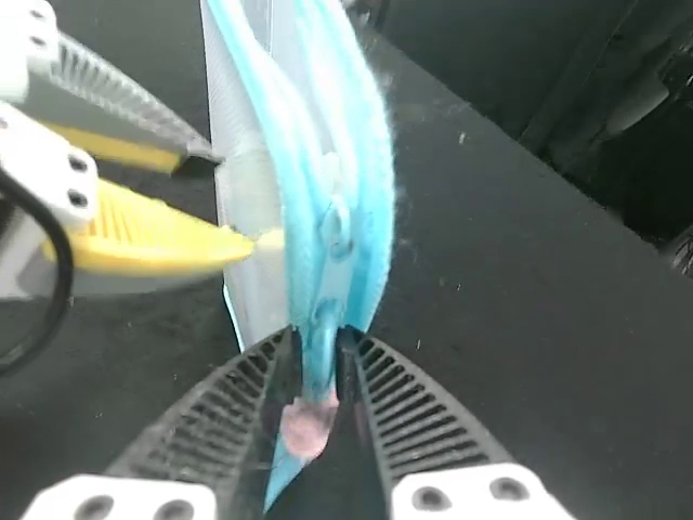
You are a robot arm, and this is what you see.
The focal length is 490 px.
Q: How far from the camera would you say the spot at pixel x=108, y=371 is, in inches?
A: 10.3 inches
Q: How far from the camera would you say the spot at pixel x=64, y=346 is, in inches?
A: 10.4 inches
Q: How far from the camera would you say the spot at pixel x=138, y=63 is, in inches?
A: 15.8 inches
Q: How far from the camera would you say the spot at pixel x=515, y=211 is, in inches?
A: 16.2 inches
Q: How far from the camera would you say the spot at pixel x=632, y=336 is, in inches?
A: 14.4 inches
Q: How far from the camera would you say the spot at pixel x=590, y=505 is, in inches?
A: 11.2 inches
